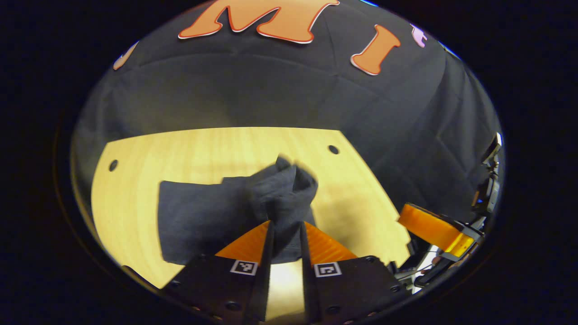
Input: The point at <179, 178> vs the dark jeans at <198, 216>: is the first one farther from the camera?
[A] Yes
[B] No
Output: A
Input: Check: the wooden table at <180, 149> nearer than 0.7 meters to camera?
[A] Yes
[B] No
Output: A
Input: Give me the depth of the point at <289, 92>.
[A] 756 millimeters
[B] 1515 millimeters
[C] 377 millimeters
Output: C
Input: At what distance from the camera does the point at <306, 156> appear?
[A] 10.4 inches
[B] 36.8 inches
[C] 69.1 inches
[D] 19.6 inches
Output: D
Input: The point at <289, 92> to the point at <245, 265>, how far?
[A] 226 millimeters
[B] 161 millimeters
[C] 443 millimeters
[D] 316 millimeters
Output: C
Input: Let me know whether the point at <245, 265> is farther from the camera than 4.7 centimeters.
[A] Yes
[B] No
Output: A
